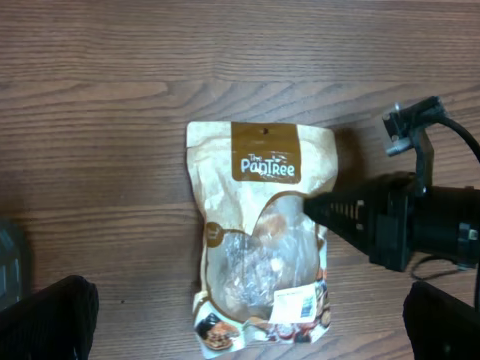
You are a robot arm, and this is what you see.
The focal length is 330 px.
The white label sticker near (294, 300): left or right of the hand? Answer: Right.
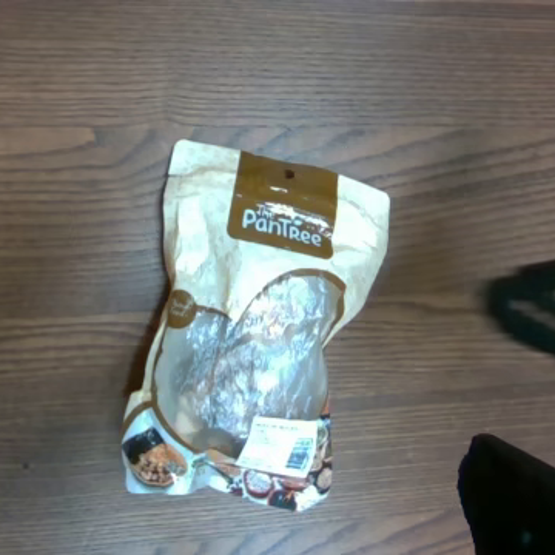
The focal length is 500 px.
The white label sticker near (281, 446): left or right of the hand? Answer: Right.
